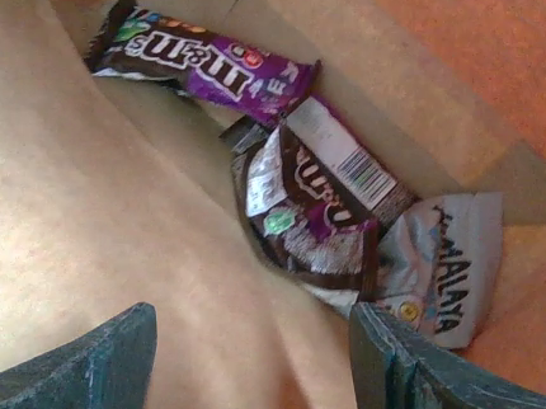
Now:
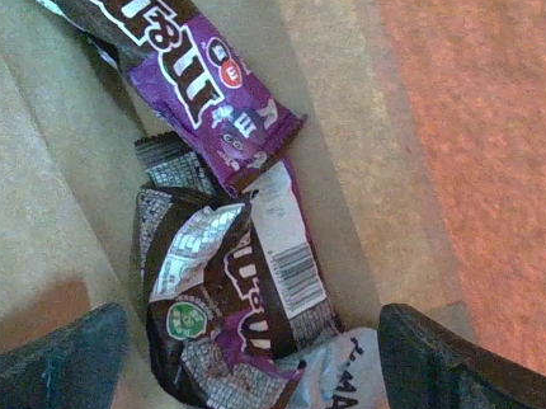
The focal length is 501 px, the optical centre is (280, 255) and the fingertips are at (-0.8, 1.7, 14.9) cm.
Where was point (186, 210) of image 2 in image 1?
[252, 153]
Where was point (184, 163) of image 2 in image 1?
[253, 134]
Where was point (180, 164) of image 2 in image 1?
[251, 135]
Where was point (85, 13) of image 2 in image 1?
[150, 68]
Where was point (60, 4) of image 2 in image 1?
[139, 71]
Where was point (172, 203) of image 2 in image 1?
[246, 156]
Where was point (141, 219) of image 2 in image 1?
[234, 176]
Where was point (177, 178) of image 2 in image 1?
[250, 143]
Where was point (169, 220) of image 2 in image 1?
[245, 164]
